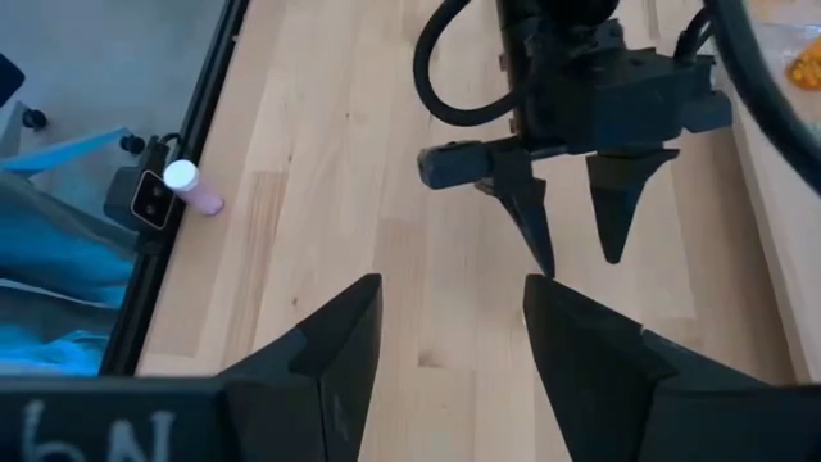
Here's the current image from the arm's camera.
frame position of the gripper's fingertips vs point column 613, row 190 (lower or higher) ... lower
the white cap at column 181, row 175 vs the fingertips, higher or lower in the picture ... higher
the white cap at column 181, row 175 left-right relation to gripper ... left
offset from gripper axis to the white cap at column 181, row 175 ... left 20 centimetres, down 3 centimetres
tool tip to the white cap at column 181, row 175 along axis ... 24 centimetres
